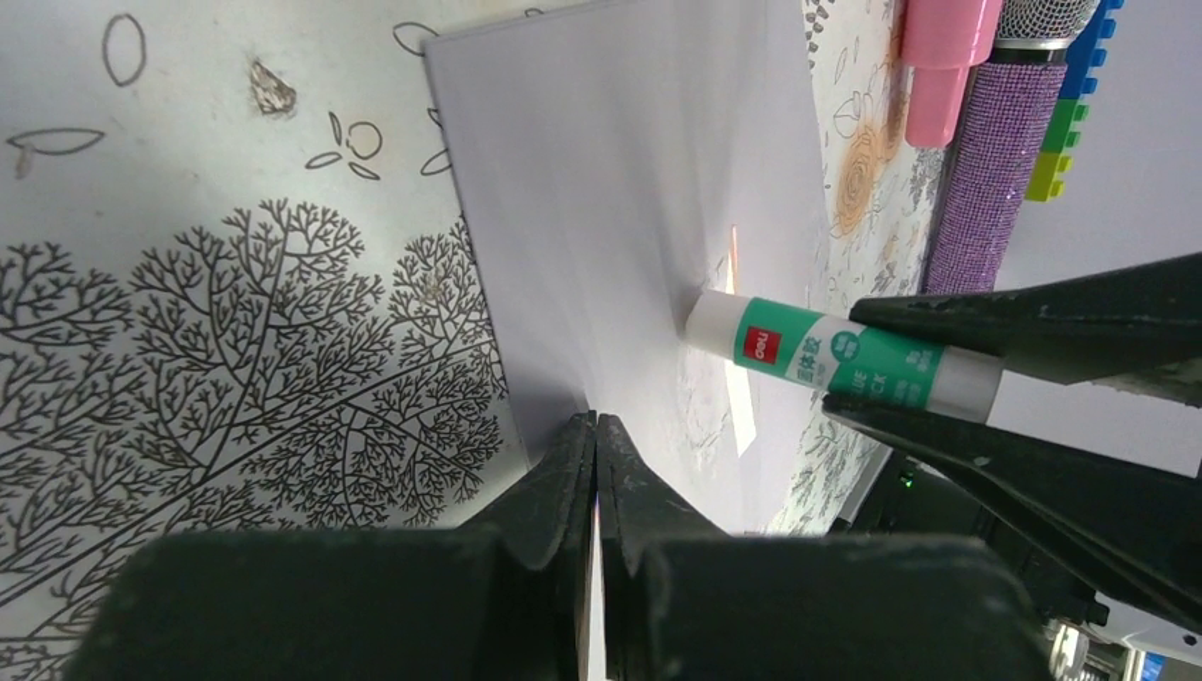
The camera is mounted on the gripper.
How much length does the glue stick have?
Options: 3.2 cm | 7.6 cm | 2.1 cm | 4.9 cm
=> 7.6 cm
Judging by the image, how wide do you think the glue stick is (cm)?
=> 1.7 cm
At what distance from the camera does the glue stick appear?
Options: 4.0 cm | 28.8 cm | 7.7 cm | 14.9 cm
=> 14.9 cm
